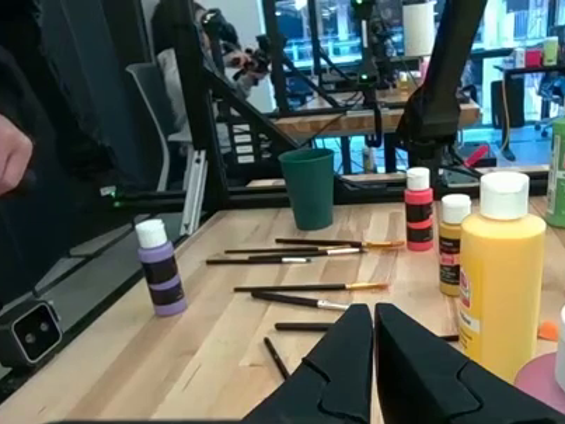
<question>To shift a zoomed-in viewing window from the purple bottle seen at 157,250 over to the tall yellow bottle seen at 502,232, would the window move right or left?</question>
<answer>right</answer>
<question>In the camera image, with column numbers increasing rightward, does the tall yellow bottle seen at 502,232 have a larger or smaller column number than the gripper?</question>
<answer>larger</answer>
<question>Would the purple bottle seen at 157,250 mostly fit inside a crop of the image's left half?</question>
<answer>yes</answer>
